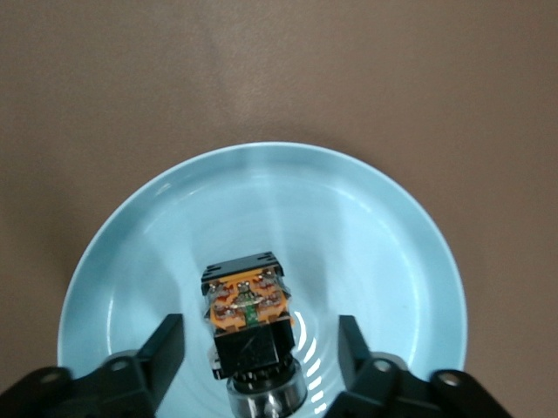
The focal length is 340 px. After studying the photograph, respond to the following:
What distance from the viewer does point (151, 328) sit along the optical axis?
16.1cm

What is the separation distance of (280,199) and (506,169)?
0.127 meters

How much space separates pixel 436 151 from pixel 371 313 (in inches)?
3.62

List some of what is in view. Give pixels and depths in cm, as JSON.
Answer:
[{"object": "orange switch", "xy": [248, 318], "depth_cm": 14.0}, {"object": "round pale blue plate", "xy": [366, 235], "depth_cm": 17.1}]

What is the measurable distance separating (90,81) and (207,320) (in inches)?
4.69

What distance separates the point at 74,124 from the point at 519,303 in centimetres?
25.2

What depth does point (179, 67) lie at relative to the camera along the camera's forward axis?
6.18 inches

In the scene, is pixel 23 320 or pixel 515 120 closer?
pixel 23 320

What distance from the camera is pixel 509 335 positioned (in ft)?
0.636

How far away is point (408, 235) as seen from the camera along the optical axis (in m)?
0.169

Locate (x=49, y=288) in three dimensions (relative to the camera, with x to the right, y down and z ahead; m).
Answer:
(-0.109, 0.036, 0.157)

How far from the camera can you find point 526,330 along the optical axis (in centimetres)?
19.5

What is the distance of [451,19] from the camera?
17.3 cm

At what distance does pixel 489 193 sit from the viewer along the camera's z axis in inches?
7.26

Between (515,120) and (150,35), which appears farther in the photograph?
(515,120)

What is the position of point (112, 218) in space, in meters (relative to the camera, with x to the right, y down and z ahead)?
(-0.070, 0.002, 0.140)

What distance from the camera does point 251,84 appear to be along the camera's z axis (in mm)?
162
